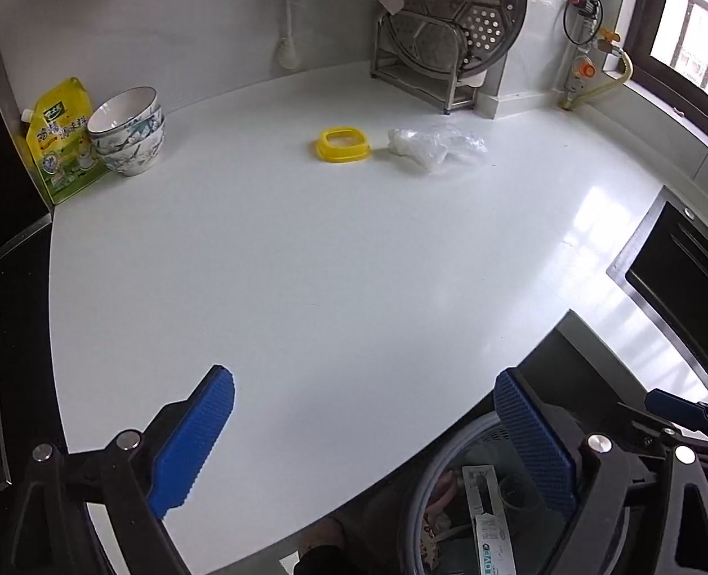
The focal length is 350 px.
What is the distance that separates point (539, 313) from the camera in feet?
0.992

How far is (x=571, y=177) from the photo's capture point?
0.453m

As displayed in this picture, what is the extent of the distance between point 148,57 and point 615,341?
2.393 feet

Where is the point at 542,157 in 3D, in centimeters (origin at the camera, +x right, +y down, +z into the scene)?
(31.0, -21.2, 48.1)

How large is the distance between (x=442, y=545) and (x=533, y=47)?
2.897 ft

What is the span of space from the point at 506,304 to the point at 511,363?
2.43 inches

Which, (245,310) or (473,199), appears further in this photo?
(473,199)

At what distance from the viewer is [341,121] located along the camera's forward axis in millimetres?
507

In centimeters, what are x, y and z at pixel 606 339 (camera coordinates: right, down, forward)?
(25.9, 5.7, 28.4)

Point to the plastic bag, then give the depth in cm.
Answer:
(436, 148), 40.2 cm

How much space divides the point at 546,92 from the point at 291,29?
560 mm

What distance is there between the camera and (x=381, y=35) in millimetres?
555

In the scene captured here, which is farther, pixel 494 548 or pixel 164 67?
pixel 164 67

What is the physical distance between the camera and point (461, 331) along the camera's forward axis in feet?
0.953

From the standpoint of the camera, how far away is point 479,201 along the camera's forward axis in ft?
1.303

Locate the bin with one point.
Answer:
[439,484]

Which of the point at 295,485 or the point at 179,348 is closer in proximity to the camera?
the point at 295,485

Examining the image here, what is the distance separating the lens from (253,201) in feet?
1.257

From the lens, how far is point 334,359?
273 millimetres
